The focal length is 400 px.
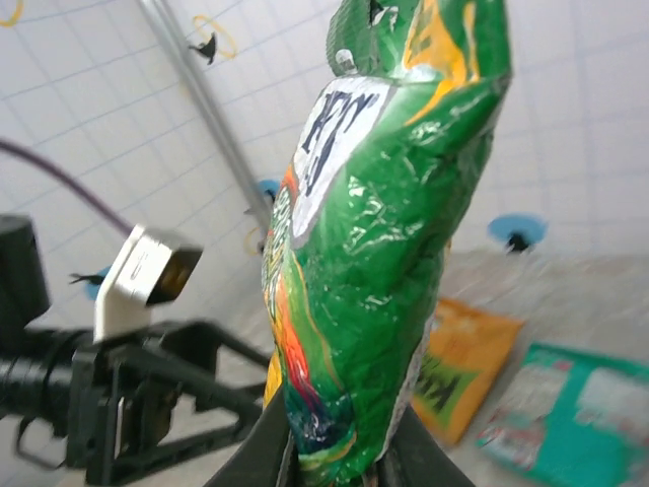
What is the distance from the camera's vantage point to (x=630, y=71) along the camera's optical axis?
454 mm

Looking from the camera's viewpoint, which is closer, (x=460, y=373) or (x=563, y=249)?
(x=460, y=373)

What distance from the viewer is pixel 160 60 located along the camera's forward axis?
0.795 m

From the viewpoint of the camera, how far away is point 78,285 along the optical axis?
2.265ft

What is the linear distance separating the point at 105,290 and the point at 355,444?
20.9 cm

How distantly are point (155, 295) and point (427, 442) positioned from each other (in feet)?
0.686

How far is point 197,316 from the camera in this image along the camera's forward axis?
34.06 inches

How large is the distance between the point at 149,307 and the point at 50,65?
631 millimetres

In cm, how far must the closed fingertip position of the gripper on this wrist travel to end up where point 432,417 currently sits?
39.6

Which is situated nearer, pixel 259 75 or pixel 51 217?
pixel 51 217

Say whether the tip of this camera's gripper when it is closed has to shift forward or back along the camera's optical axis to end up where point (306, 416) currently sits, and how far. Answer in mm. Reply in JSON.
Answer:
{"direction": "back", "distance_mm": 30}

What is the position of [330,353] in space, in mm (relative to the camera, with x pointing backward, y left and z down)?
(-60, 0, 17)

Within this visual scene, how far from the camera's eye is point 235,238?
3.087ft

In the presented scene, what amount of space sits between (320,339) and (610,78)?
0.570 metres

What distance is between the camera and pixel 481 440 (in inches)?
15.55

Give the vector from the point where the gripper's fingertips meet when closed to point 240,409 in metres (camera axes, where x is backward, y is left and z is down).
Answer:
(-0.109, 0.047, 0.050)

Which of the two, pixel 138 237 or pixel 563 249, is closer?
pixel 138 237

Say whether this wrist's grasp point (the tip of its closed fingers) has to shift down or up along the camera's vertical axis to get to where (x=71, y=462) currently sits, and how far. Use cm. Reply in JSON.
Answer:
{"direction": "down", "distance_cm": 7.7}

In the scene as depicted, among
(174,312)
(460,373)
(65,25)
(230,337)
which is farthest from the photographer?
(174,312)

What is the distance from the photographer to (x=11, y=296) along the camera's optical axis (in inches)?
8.97

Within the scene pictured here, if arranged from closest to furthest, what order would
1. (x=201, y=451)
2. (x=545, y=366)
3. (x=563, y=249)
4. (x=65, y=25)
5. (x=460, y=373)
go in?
1. (x=201, y=451)
2. (x=545, y=366)
3. (x=460, y=373)
4. (x=563, y=249)
5. (x=65, y=25)

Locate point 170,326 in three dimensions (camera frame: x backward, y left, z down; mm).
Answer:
(-266, 106, 55)

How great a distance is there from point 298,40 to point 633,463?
0.695 m

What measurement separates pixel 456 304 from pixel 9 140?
2.368ft

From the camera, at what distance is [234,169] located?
0.921m

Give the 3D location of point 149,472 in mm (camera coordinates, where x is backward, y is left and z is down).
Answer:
(-195, 89, 114)

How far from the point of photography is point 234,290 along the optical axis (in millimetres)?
941
